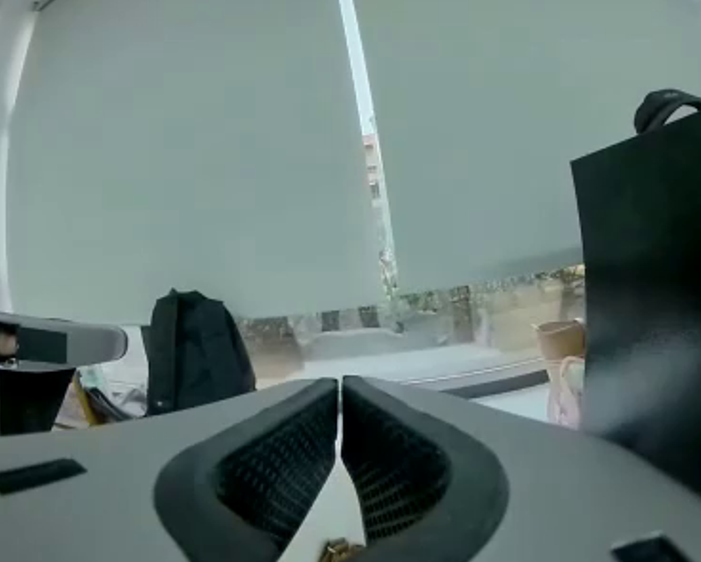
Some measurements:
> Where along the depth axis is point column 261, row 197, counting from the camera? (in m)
I'd say 0.774 m.
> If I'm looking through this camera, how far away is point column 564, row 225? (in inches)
Somewhere near 27.3 in.
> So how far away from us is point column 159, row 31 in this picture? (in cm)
Roughly 69.3 cm from the viewpoint.
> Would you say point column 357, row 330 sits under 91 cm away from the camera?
no
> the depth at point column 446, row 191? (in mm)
It's roughly 707 mm from the lens.
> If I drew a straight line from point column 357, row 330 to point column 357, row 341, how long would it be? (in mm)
Around 53 mm, point to point.
